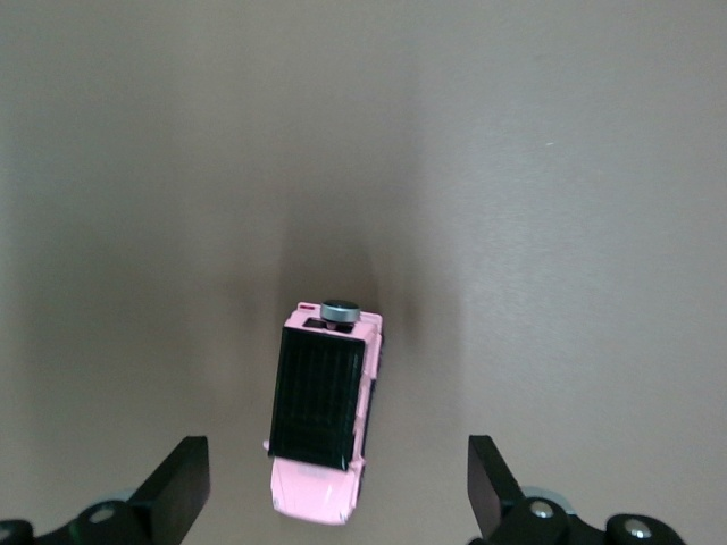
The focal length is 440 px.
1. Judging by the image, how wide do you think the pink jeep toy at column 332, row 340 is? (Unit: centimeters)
5.2 centimeters
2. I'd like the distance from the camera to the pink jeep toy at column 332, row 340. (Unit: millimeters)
219 millimeters
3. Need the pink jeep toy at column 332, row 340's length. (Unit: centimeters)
12.5 centimeters
